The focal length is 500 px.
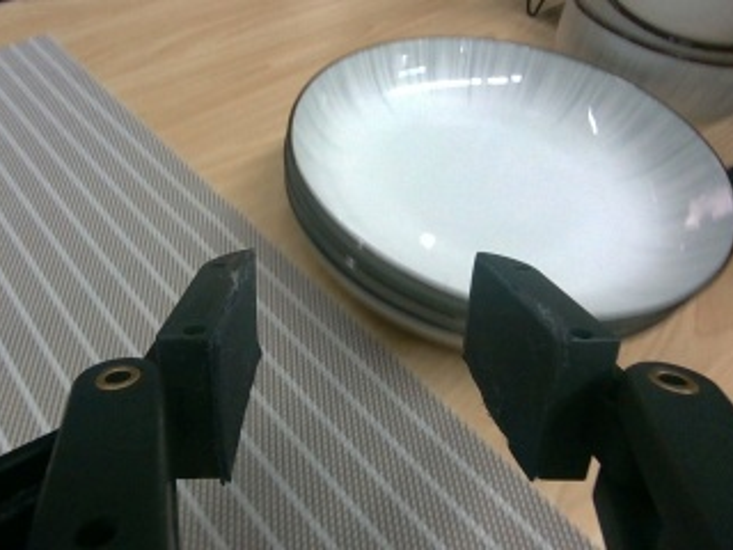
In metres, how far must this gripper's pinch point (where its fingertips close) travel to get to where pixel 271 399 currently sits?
0.082

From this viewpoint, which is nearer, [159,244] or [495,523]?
[495,523]

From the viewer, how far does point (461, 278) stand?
0.686 ft

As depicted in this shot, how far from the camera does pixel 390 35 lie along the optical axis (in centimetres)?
37.0

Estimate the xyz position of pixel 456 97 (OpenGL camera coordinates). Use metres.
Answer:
(0.048, 0.097, -0.276)

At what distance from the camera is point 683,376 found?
73mm

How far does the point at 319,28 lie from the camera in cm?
36.7

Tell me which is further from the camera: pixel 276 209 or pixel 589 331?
pixel 276 209

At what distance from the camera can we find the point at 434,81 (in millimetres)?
273

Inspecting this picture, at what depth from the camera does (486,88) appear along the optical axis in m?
0.276

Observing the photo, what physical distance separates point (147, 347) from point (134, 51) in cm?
23.7

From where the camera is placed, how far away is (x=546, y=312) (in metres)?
0.082

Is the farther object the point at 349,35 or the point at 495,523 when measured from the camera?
the point at 349,35

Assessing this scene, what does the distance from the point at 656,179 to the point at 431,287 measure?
14.3 centimetres

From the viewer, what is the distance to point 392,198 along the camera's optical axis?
238 millimetres

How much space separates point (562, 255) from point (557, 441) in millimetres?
163

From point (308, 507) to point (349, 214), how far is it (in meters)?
0.118

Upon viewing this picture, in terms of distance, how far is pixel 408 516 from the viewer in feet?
0.526

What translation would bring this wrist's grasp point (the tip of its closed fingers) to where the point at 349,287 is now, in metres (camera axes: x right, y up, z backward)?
(-0.005, 0.003, -0.067)

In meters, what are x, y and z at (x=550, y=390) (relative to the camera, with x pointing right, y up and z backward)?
(0.028, -0.018, -0.078)

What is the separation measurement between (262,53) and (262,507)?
29.1 centimetres

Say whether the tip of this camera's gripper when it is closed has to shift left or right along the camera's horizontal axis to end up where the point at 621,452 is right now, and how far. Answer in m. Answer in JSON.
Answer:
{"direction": "right", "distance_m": 0.037}

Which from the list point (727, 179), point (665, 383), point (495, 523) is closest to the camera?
point (665, 383)

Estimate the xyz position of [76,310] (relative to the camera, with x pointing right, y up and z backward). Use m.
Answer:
(-0.118, -0.014, -0.191)

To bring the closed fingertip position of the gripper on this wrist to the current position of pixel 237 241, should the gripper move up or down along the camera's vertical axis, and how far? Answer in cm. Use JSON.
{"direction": "up", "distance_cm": 2.3}

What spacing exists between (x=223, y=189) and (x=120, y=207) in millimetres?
50

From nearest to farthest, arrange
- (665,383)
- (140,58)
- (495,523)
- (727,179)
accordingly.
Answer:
(665,383) < (495,523) < (727,179) < (140,58)
